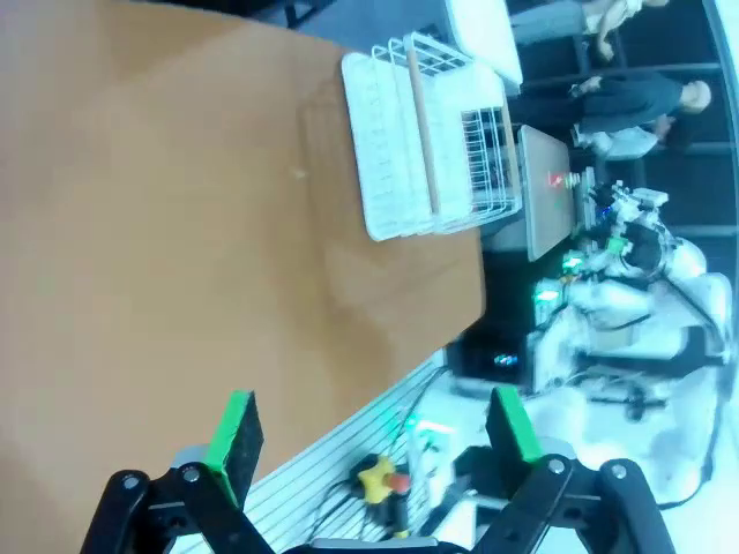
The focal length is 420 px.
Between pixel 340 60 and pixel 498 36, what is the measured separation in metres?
0.806

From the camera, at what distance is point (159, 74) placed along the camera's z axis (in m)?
0.375

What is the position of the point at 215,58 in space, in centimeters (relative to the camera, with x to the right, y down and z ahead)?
(-18.5, -27.2, 43.1)

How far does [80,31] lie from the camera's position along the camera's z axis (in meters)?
0.292

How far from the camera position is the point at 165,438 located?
0.389 meters

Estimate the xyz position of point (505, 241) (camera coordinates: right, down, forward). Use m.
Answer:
(0.918, -0.280, 2.700)

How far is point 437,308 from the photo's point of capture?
2.854ft

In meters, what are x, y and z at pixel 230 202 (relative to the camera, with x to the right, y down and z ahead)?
(-0.160, -0.094, 0.462)

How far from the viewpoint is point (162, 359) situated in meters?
0.392

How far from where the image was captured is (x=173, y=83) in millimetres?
390

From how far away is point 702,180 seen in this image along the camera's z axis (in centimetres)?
327.4

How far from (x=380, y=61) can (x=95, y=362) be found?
2.218 feet

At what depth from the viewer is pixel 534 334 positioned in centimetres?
197.2

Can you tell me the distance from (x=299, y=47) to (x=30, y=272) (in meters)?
0.469

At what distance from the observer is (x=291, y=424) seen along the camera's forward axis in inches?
21.25

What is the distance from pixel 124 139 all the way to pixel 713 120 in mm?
4865

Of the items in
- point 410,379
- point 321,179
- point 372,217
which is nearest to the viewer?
point 321,179

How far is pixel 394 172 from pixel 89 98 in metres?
0.528

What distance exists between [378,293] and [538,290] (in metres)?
1.437

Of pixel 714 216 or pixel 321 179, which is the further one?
pixel 714 216

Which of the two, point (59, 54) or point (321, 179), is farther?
point (321, 179)

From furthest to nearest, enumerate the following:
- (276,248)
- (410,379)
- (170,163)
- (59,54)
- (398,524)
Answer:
(410,379)
(398,524)
(276,248)
(170,163)
(59,54)

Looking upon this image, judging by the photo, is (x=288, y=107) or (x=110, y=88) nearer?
(x=110, y=88)
